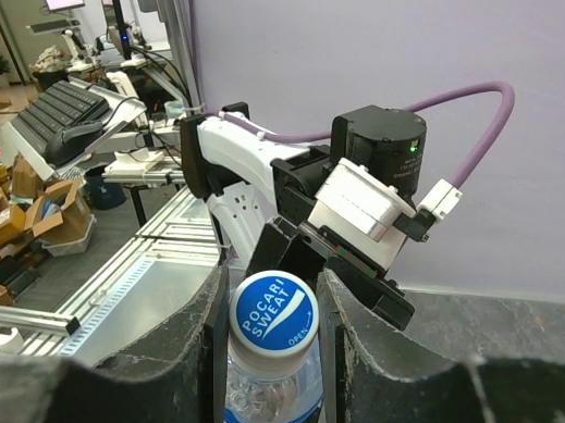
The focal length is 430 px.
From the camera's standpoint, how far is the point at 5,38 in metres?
4.71

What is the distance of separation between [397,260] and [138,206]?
170.8 cm

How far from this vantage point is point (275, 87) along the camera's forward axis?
777 mm

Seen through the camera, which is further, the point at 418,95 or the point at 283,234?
the point at 418,95

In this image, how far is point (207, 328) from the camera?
3.54 inches

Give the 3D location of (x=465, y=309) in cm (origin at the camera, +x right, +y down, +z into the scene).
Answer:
(32.6, 17.5, 75.3)

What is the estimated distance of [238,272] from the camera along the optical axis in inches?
36.41

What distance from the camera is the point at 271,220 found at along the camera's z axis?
0.27 m

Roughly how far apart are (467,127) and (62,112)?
2.322 ft

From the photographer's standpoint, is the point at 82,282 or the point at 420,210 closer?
the point at 420,210

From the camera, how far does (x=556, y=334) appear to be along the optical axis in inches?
26.77

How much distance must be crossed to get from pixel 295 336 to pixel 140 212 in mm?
2391

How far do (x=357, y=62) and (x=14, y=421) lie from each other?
29.38 inches

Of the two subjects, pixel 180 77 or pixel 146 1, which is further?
pixel 180 77

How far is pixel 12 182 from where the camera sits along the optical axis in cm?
289.5

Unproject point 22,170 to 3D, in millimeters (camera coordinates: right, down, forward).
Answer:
(-1770, -280, 2883)

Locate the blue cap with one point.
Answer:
(273,309)

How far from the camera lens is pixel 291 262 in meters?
0.28
